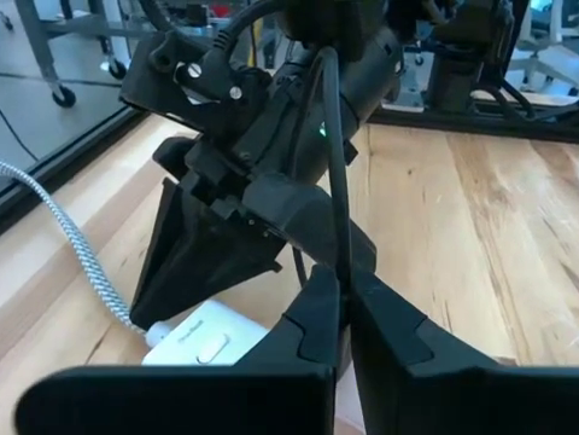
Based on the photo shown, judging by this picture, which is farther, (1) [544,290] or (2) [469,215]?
(2) [469,215]

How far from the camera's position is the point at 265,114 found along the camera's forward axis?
0.159 metres

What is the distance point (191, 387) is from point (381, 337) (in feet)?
0.140

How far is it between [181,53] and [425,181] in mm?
186

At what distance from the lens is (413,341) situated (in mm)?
64

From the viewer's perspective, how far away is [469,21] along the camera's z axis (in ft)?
1.279

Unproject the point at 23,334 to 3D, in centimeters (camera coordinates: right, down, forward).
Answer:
(-12.1, 5.3, 18.2)

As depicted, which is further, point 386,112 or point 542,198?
point 386,112

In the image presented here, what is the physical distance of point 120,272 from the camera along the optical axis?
0.209 metres

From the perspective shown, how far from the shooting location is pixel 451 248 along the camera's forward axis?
222 mm

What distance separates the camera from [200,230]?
0.169 m

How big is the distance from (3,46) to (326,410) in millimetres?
3012

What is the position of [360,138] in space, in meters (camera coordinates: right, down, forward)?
(0.057, -0.063, 0.312)

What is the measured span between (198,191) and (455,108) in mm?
285

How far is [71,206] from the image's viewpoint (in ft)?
0.813

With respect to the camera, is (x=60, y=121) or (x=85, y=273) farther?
(x=60, y=121)

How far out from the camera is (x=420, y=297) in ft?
0.642
